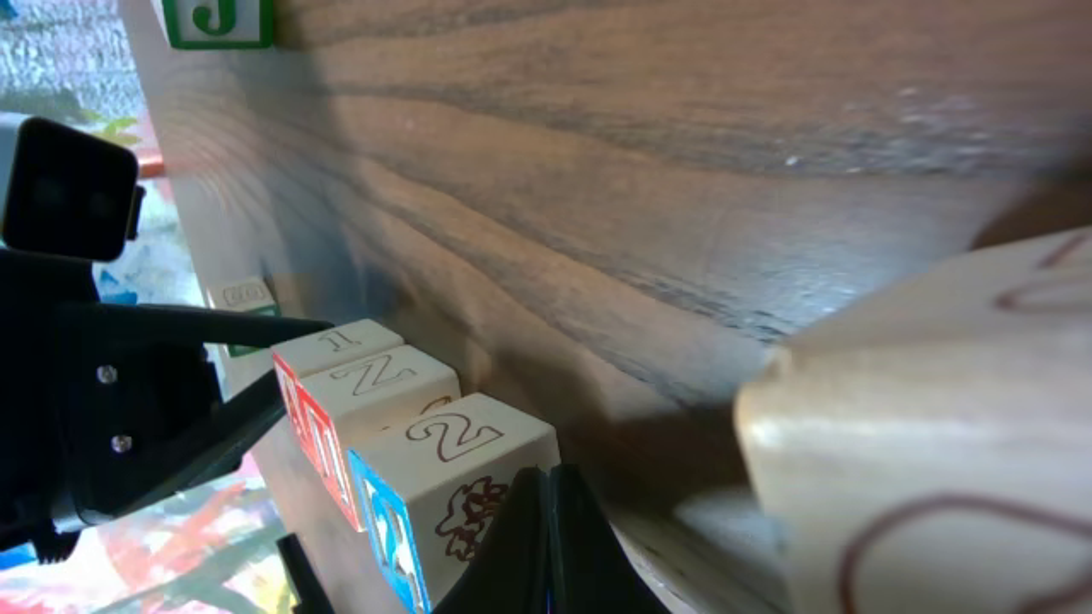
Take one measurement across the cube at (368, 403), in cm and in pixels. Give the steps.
Real span ~ 3.7 cm
Edge pixels: (319, 471), (410, 347)
Span in the image = sqrt((410 - 319)**2 + (471 - 347)**2) = 154 px
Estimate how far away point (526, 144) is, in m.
0.085
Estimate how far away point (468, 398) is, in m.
0.115
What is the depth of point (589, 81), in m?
0.071
